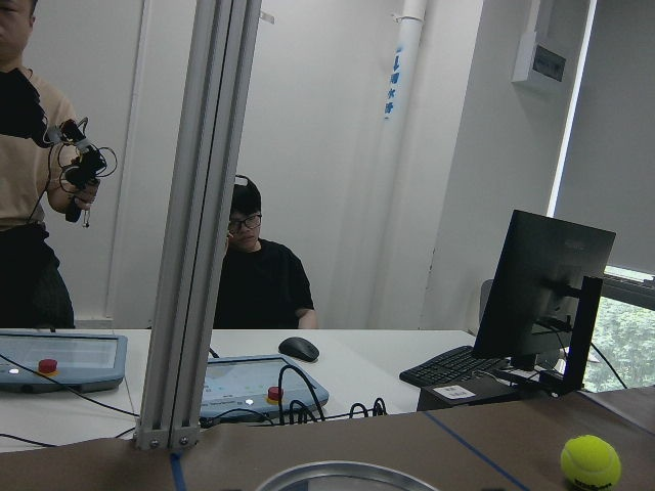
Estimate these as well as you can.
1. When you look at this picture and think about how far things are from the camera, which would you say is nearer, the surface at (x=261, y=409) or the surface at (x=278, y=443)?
Between the surface at (x=261, y=409) and the surface at (x=278, y=443), the one that comes first in depth is the surface at (x=278, y=443).
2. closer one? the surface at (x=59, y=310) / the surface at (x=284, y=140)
Comparing the surface at (x=59, y=310) with the surface at (x=284, y=140), the nearer to the camera is the surface at (x=59, y=310).
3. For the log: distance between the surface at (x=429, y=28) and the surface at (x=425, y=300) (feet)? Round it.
The distance of the surface at (x=429, y=28) from the surface at (x=425, y=300) is about 5 feet.
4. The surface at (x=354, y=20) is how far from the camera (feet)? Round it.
From the lens, the surface at (x=354, y=20) is about 9 feet away.
